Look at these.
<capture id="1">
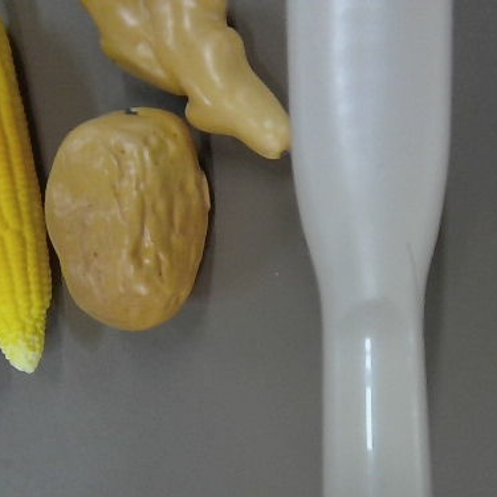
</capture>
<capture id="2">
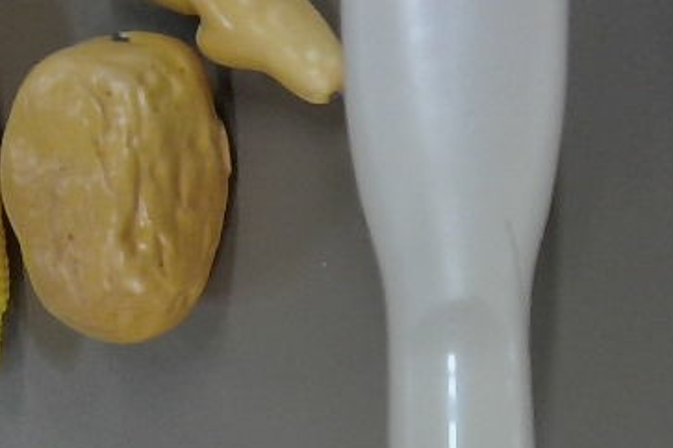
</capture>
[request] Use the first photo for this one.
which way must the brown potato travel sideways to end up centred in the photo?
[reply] Right.
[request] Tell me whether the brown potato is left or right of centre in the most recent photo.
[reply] Left.
